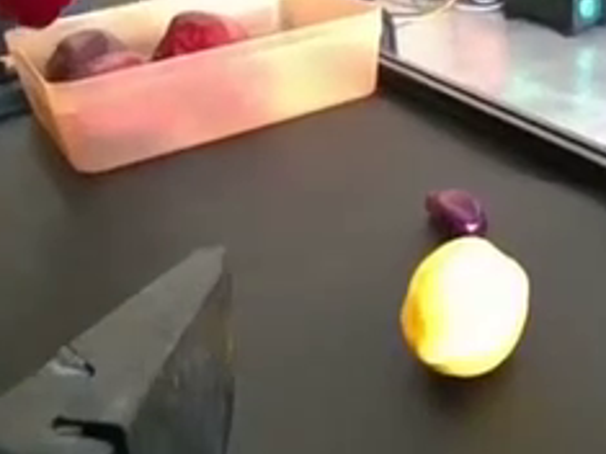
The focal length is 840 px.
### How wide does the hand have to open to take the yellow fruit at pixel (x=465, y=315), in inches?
Close to 2.2 inches.

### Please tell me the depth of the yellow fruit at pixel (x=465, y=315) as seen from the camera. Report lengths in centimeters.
Around 33.6 centimeters.

